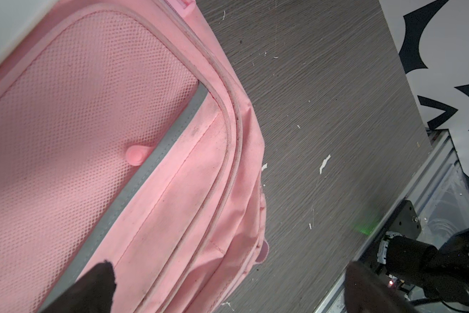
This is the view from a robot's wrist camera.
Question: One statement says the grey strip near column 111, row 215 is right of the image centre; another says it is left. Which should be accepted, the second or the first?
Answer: the second

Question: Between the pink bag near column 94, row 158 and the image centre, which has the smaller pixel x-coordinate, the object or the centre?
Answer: the object

